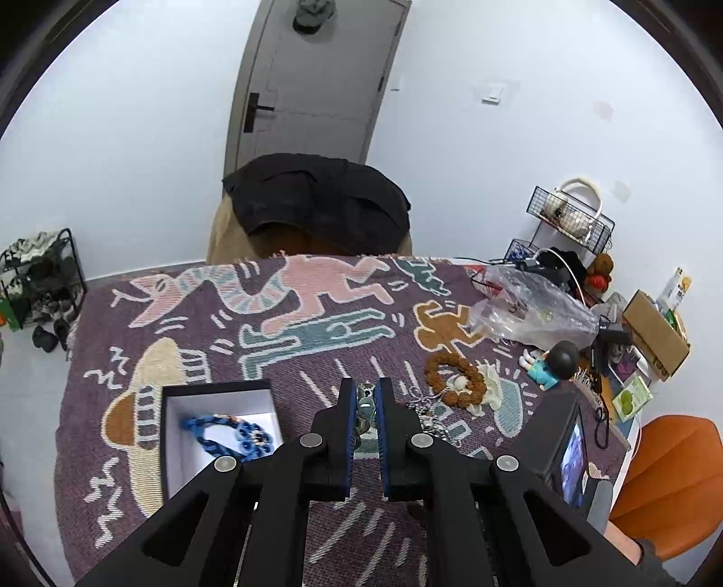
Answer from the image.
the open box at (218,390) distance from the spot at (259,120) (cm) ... 152.7
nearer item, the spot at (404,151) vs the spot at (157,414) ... spot at (157,414)
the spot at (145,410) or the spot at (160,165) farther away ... spot at (160,165)
